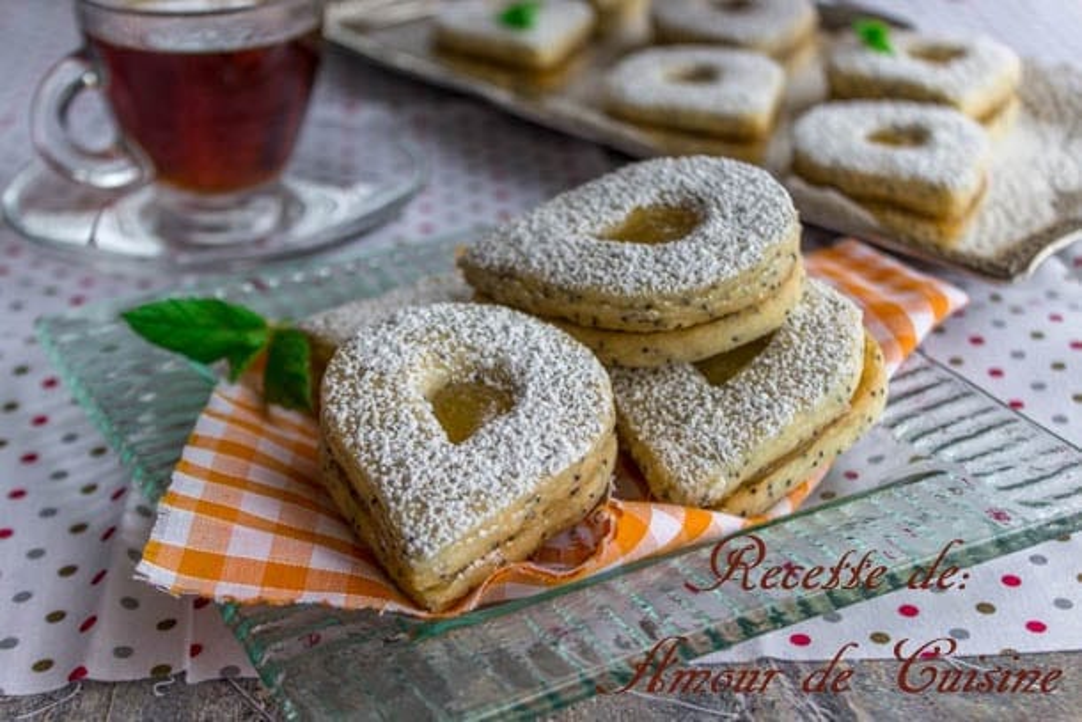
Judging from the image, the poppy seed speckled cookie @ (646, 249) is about 2.6 in long.
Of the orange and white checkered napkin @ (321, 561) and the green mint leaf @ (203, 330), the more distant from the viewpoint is the green mint leaf.
